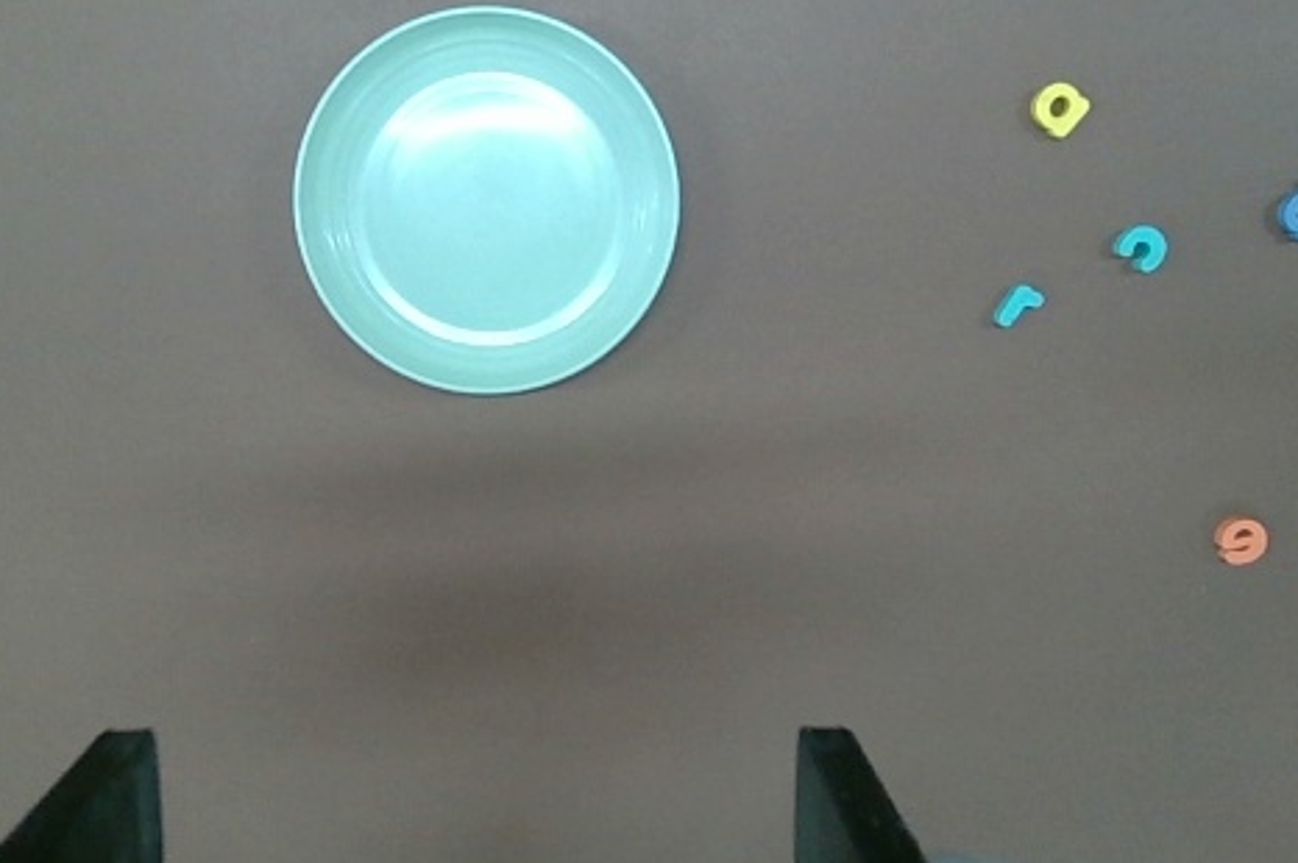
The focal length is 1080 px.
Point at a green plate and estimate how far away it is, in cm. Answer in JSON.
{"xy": [486, 204], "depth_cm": 57.2}
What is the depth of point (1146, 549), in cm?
60.3
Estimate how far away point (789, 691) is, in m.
0.613
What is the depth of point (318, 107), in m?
0.570
